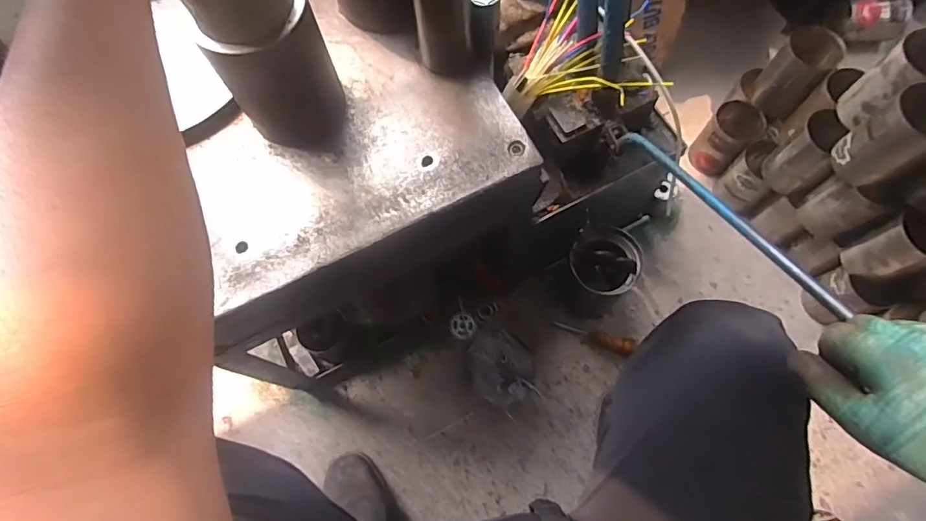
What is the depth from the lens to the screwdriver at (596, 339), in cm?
91.7
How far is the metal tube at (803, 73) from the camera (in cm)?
89.7
